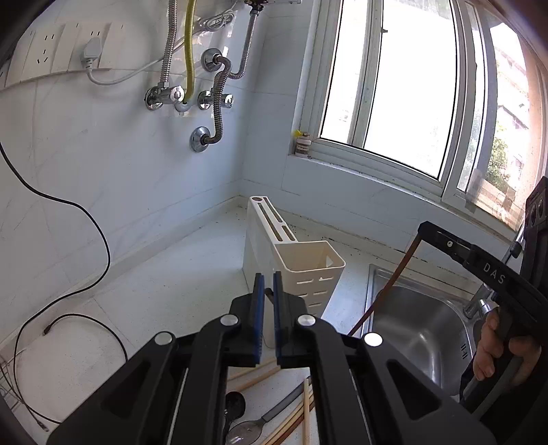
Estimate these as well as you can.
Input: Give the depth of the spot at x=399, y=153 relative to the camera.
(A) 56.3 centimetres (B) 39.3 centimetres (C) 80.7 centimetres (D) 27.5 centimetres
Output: A
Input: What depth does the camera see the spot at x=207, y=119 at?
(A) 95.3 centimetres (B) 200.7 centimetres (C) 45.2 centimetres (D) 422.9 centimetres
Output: C
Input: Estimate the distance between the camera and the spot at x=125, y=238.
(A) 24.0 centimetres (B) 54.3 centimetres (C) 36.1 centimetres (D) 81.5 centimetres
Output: C
